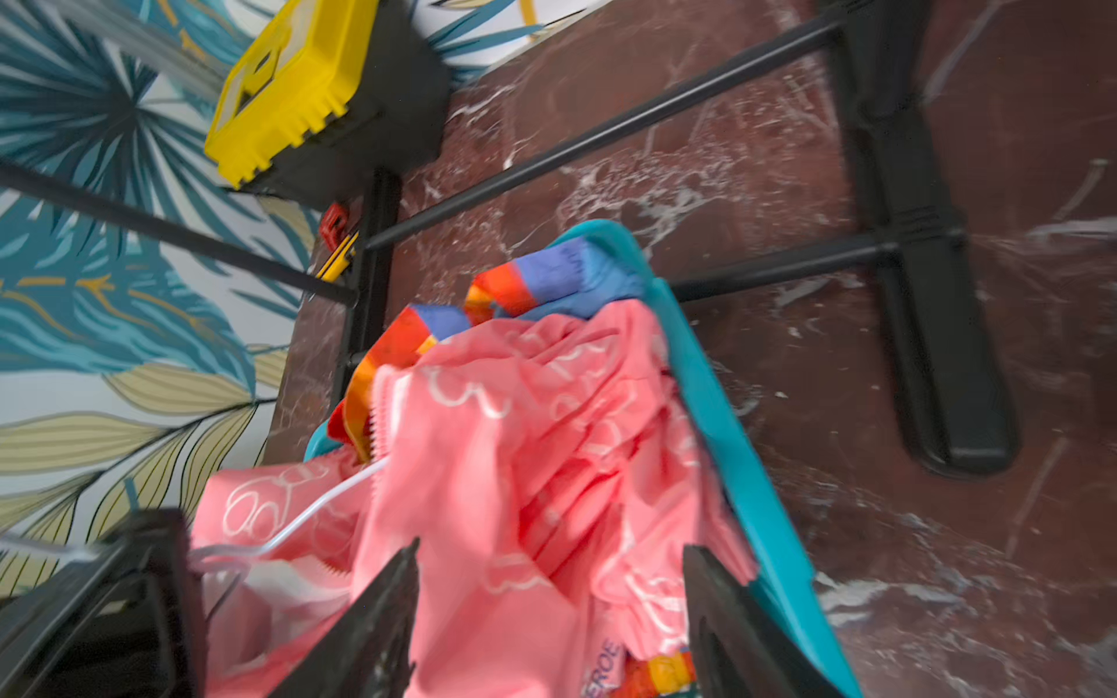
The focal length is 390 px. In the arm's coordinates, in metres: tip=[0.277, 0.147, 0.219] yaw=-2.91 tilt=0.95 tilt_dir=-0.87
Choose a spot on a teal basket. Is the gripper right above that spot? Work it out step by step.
Teal basket: pixel (781, 587)
Going straight down, the gripper lands at: (652, 541)
Gap right in the picture ≈ 0.040 m
Gap up in the picture ≈ -0.015 m
Picture right, in the arm's axes = (cos(yaw), sin(yaw)) = (cos(-2.91), sin(-2.91)) = (-0.973, -0.230)
Picture up, in the arm's axes = (-sin(yaw), cos(yaw)) = (0.230, -0.973)
Move = gap right × picture right + gap up × picture up = 0.040 × (-0.973, -0.230) + (-0.015) × (0.230, -0.973) = (-0.042, 0.005) m
New position = tip + move = (0.277, 0.147) + (-0.042, 0.005) = (0.235, 0.152) m
Distance to move = √((-0.042)² + 0.005²) = 0.042 m
Lined up (within 0.02 m)? 0.042 ≥ 0.02, so no
